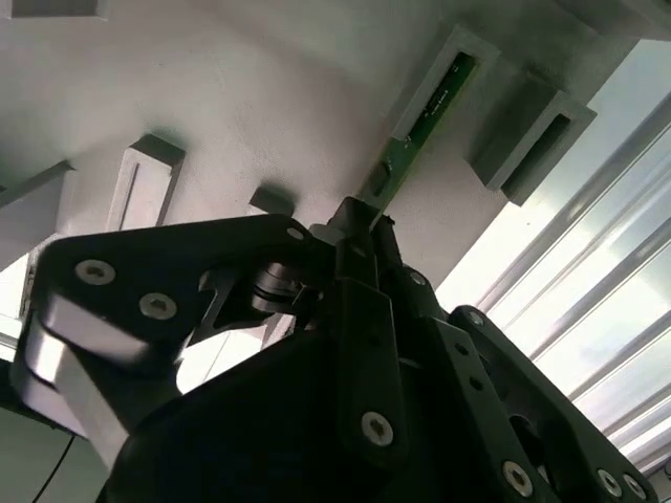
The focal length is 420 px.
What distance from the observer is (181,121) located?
0.152m

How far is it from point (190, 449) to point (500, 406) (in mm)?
58

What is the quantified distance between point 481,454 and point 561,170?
5.17 inches

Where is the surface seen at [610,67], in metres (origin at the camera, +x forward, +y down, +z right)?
(0.136, -0.060, 0.092)

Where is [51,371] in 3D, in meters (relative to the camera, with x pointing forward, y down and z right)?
(0.074, 0.022, -0.051)

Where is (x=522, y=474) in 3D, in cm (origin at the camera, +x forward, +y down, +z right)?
(6.7, 3.7, 3.1)

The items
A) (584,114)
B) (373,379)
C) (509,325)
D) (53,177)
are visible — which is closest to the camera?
(373,379)

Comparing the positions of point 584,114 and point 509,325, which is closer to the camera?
point 584,114

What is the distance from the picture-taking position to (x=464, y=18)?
131 millimetres

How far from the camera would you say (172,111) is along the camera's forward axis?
0.492 feet

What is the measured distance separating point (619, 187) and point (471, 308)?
91 mm

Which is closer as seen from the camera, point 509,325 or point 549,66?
point 549,66

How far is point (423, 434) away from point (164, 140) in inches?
5.33

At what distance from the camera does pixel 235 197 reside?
166 millimetres

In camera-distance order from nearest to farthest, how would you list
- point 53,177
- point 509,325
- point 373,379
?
point 373,379 < point 53,177 < point 509,325

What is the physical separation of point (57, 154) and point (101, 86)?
3.6cm

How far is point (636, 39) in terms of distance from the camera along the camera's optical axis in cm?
13.1

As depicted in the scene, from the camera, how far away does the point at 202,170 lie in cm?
16.1

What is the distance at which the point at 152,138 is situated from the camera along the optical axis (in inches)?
6.07

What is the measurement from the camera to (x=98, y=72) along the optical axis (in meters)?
0.145

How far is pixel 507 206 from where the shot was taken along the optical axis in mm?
171

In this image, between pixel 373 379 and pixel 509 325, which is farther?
pixel 509 325

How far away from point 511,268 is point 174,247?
150mm
